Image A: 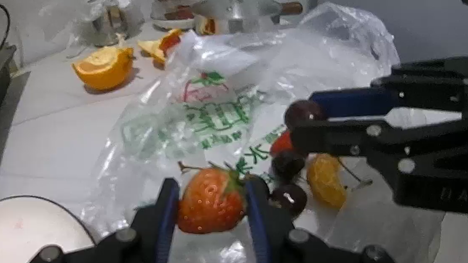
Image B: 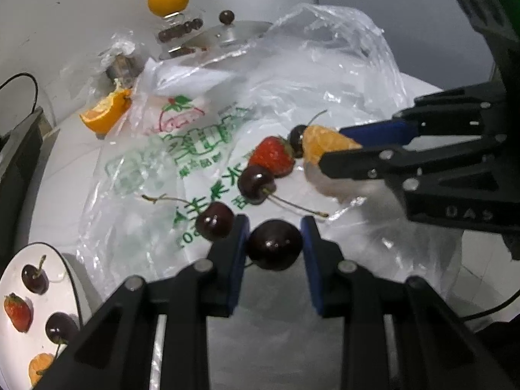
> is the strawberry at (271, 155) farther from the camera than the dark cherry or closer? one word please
Farther.
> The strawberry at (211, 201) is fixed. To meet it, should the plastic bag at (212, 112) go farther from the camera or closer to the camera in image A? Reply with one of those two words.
Closer.
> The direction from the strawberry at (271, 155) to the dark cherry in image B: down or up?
Down.
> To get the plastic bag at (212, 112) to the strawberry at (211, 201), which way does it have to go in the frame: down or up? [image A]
Down.
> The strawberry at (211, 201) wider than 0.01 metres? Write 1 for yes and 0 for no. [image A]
1
